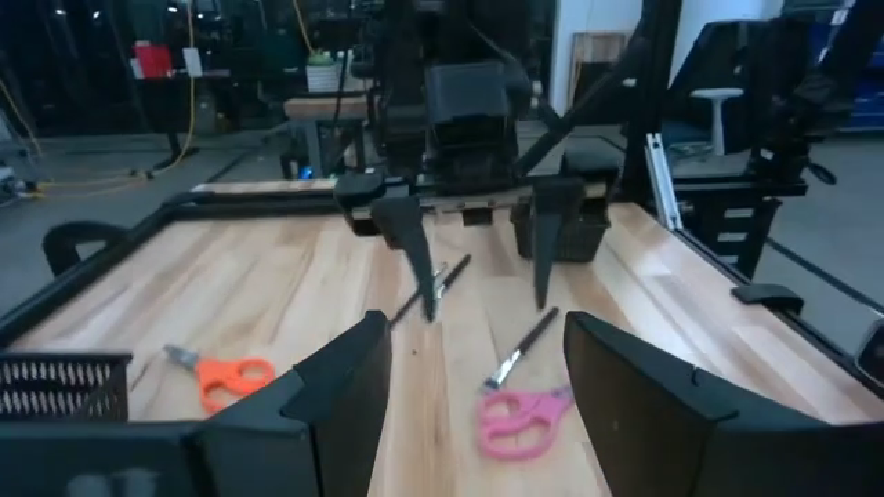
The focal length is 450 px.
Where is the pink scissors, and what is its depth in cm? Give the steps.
Position in the image: (542, 407)
Edge pixels: (480, 427), (558, 422)
Size in pixels = √((558 - 480)² + (427 - 422)²) = 78 px
Actual size ≈ 5.6 cm
Depth = focal length × actual size / size in pixels = 450 × 5.6 / 78 = 32.3 cm
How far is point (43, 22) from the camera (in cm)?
377.6
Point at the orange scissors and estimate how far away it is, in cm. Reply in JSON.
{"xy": [218, 374], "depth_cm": 36.4}
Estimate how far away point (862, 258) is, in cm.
217.1
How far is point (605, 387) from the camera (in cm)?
8.5
